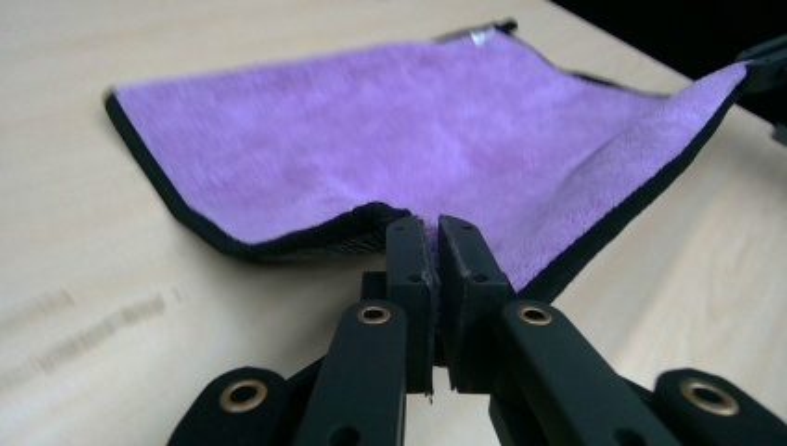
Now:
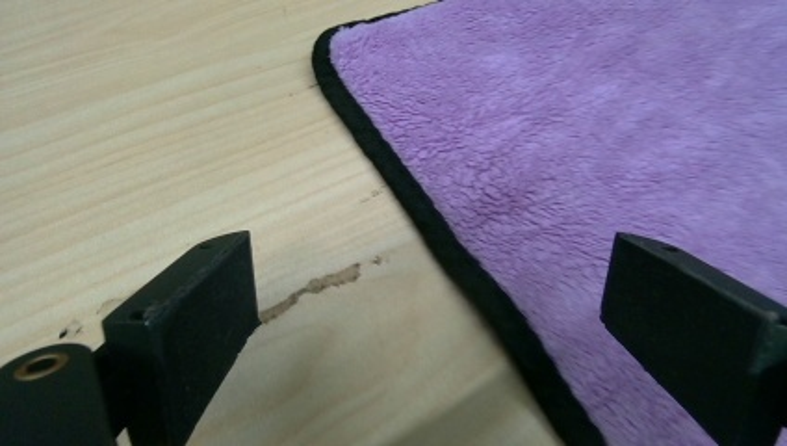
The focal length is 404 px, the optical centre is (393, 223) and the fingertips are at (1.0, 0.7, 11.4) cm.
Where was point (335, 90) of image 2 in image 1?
[119, 119]
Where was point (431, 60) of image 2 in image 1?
[191, 105]
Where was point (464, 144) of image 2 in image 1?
[203, 154]
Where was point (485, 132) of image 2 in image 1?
[218, 149]
